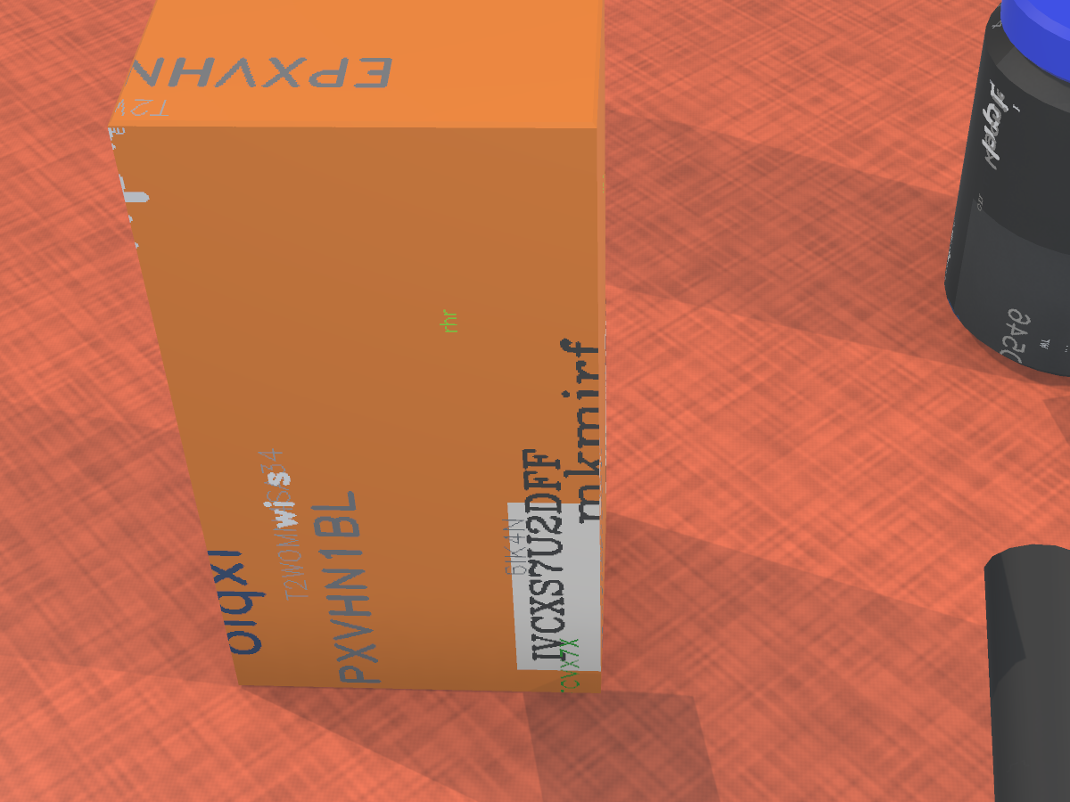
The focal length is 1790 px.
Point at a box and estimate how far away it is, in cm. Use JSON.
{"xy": [383, 328], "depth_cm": 36.7}
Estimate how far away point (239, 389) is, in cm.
38.1
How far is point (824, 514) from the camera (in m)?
0.490
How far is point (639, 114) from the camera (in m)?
0.631
